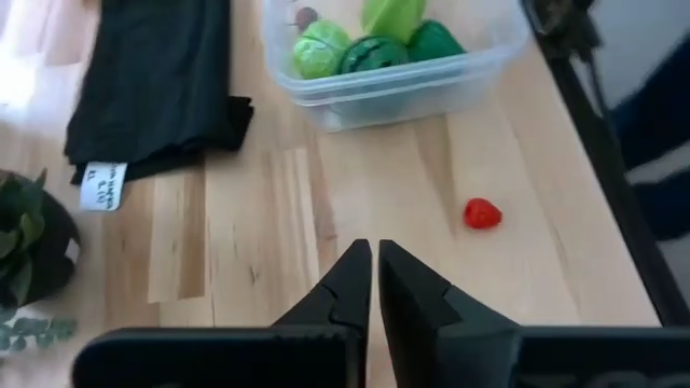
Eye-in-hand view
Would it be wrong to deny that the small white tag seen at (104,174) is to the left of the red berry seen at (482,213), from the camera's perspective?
yes
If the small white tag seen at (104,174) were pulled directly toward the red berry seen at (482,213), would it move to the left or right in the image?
right
